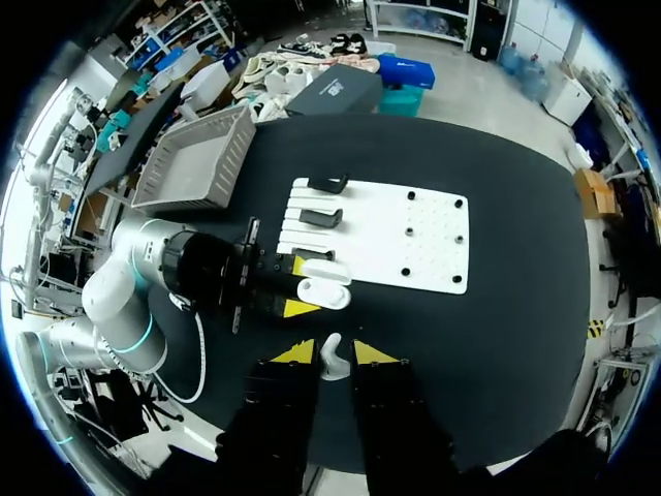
> How far is the surface at (402, 358) from where the picture was taken?
28.7 cm
> Give the 3D distance separating the surface at (231, 129) and the surface at (402, 358).
49.9 cm
> What depth does the camera see the surface at (275, 347) at?
32.3 cm
> Give the depth of the surface at (397, 166) relative to the camera.
34.5 cm
> The surface at (396, 320) further away than the surface at (427, 121)?
No
